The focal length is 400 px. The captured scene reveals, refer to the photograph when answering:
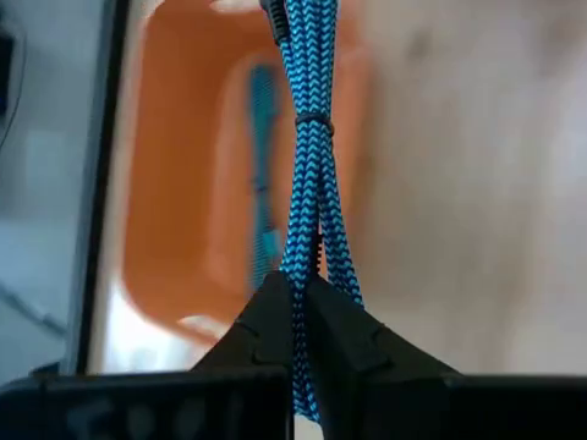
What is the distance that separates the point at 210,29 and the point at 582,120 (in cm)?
21.7

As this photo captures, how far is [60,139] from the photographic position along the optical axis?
1933 millimetres

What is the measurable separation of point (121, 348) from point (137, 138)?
0.226 metres

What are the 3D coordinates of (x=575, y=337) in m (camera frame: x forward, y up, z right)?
(0.204, -0.059, 0.140)

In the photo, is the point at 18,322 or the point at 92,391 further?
the point at 18,322

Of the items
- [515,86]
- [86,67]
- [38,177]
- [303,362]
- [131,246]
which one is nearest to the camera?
[303,362]

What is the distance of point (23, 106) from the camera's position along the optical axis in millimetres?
2116

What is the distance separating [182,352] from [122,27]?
306 mm

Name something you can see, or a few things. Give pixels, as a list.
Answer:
- coiled blue braided cable (302,146)

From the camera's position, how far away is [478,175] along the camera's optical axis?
0.226m

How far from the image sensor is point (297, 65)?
0.109 meters

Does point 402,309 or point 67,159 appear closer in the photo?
point 402,309

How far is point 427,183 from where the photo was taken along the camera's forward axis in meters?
0.239

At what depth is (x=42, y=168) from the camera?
201.6 centimetres

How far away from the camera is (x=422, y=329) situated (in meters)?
0.239

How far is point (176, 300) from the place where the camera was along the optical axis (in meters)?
0.276

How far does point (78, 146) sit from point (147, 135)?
6.181 feet

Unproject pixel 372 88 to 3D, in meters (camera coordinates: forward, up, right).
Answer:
(0.255, 0.083, 0.050)
